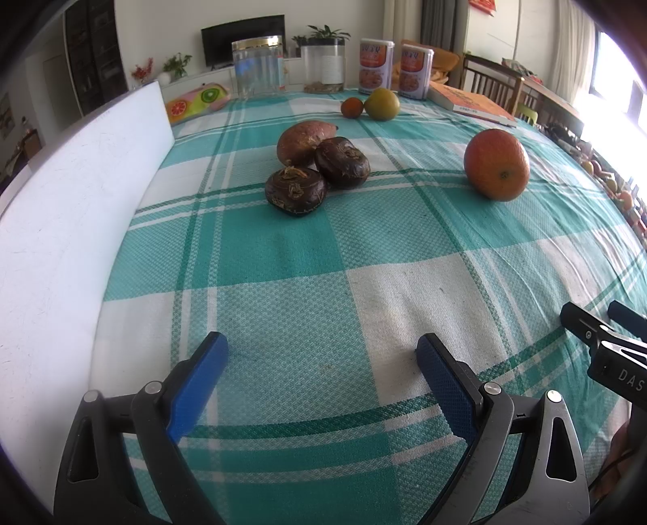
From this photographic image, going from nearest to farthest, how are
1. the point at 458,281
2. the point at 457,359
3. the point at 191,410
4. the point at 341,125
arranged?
the point at 191,410 < the point at 457,359 < the point at 458,281 < the point at 341,125

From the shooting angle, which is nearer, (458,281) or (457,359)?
(457,359)

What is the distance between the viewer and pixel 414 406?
0.09 metres

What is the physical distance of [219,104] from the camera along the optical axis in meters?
0.33

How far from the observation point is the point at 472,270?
13.8cm

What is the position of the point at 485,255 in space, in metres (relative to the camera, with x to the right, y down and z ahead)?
(0.115, -0.009, 0.147)

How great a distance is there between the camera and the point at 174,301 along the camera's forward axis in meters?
0.13

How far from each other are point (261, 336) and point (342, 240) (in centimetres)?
7.6

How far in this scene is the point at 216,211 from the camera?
0.574ft

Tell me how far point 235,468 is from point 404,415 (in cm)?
7.8

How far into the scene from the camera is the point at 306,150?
0.593ft

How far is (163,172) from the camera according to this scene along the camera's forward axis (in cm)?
22.2

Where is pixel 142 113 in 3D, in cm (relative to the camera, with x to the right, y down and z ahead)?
(-18.9, -16.3, 17.6)

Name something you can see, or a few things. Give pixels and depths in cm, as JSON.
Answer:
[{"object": "reddish sweet potato", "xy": [301, 141], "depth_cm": 18.1}, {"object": "teal-and-white checked tablecloth", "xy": [283, 258], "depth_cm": 14.6}]

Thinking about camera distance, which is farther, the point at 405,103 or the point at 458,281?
the point at 405,103

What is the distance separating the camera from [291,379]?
0.10 metres

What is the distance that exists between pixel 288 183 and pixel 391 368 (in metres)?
0.13

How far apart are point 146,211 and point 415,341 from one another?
232 millimetres
